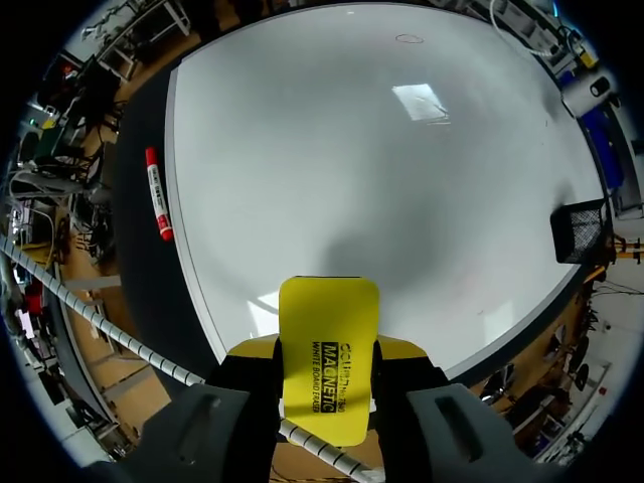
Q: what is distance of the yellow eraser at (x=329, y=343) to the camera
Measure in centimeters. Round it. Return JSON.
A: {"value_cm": 9}
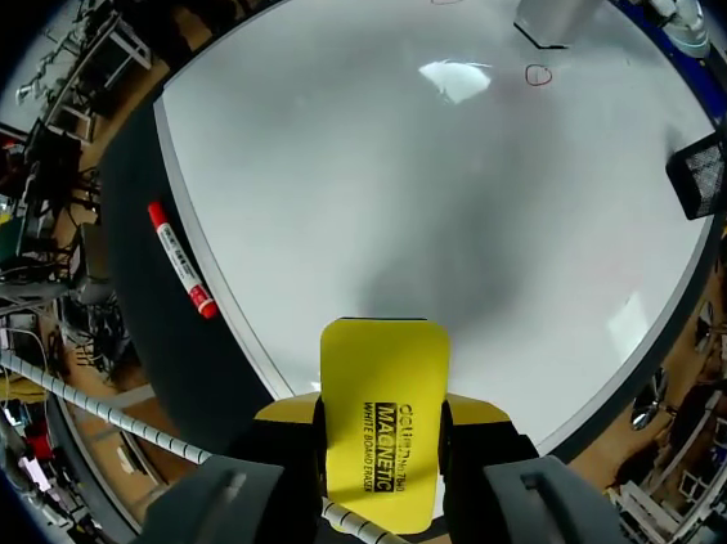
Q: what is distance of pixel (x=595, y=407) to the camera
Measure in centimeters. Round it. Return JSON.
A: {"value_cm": 15}
